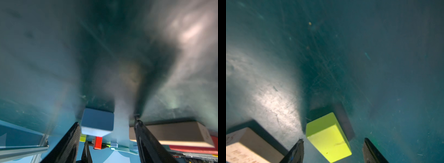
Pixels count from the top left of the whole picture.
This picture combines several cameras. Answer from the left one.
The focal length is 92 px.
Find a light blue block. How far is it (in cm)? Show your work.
Pixel: (97, 121)
Edges: (81, 120), (113, 125)
Apparent span = √((113 - 81)² + (125 - 120)²) = 32 px
Physical span ≈ 2.9 cm
Depth = focal length · physical span / apparent span = 92 · 2.9 / 32 = 8.3 cm
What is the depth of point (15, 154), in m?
0.351
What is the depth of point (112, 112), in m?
0.087
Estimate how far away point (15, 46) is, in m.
0.039
